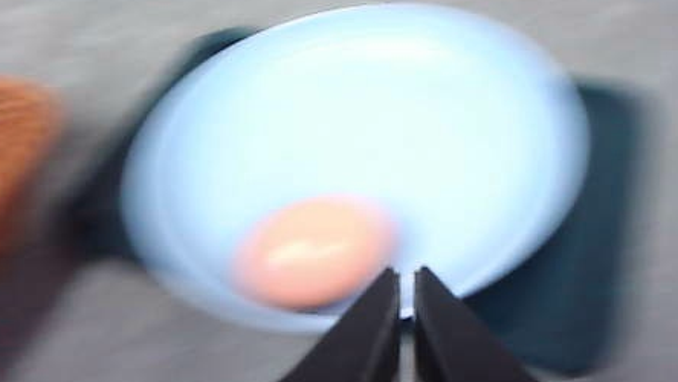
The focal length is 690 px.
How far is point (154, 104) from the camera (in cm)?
39.2
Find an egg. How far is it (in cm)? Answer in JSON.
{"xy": [315, 252], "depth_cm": 27.0}
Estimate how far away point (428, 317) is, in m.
0.101
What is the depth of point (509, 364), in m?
0.087
